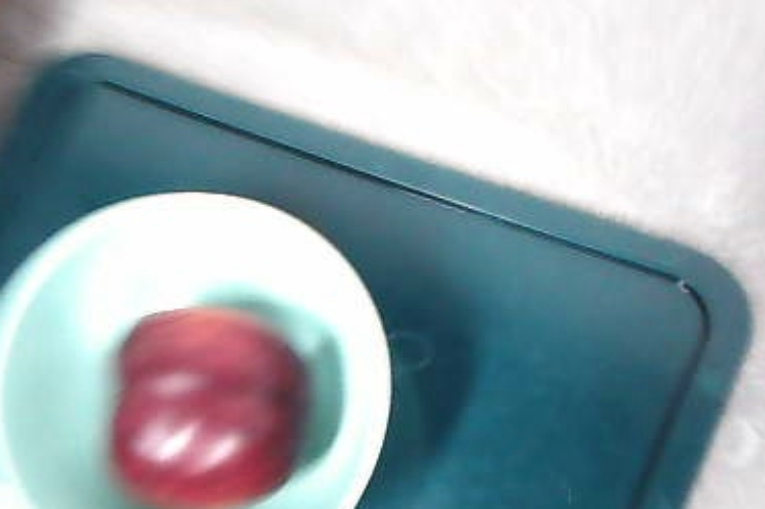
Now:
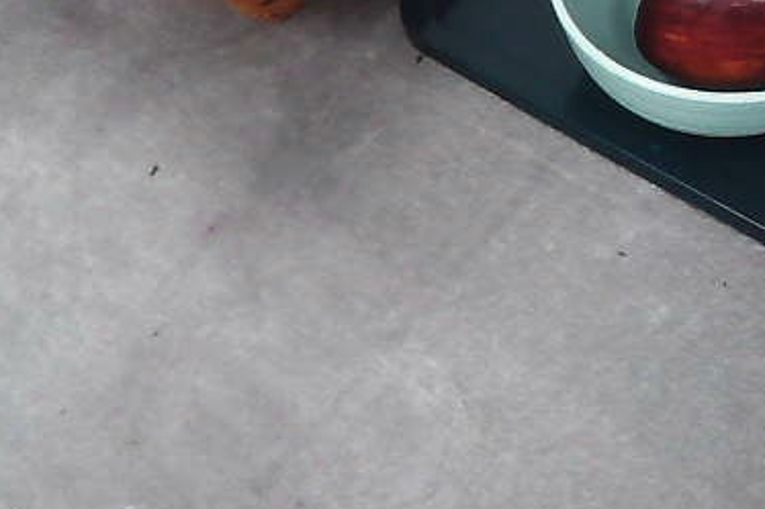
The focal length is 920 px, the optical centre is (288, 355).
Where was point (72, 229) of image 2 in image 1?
out of view
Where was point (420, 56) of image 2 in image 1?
out of view
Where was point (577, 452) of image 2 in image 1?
out of view
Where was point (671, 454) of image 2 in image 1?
out of view
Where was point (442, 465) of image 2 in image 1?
out of view
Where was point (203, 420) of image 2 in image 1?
out of view
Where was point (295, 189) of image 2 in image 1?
out of view
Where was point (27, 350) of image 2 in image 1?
out of view
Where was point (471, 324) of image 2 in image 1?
out of view
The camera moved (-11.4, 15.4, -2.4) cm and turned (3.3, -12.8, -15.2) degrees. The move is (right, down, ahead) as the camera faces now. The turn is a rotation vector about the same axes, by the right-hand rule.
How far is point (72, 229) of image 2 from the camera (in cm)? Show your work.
Match in image 1: out of view, so can't triangulate
Depth by eye ~ 40.5 cm
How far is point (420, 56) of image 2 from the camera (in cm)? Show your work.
Match in image 1: out of view, so can't triangulate
Depth by eye ~ 37.6 cm
